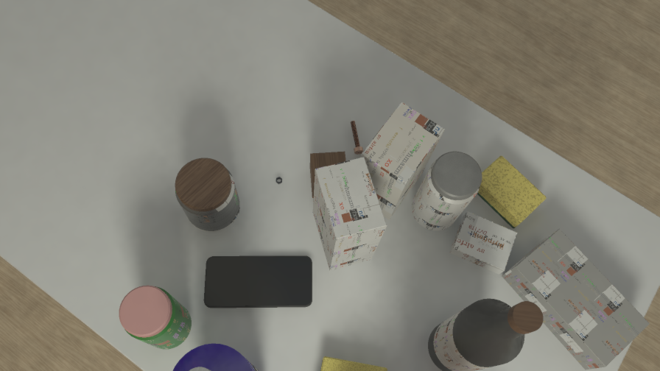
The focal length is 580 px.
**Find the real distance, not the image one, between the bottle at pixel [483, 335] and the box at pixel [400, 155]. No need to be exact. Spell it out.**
two hundred sixty millimetres

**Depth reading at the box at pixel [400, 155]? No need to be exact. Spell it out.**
seven hundred eighty-three millimetres

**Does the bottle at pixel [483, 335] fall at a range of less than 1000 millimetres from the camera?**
yes

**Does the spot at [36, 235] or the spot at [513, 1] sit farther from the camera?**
the spot at [513, 1]

